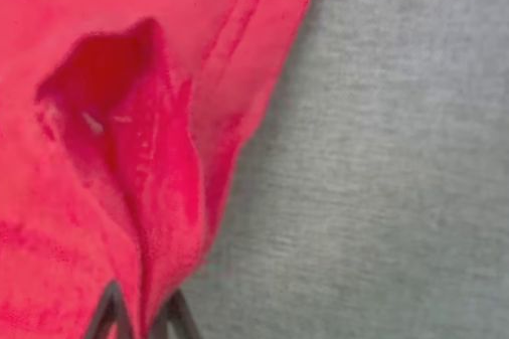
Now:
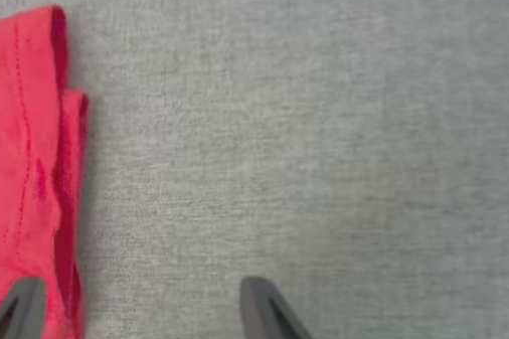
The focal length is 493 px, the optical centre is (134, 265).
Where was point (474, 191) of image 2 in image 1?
out of view
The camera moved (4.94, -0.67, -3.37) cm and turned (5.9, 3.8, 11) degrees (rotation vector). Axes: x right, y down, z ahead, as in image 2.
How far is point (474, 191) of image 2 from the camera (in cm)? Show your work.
In image 1: out of view, so can't triangulate
Estimated depth ≈ 14.6 cm
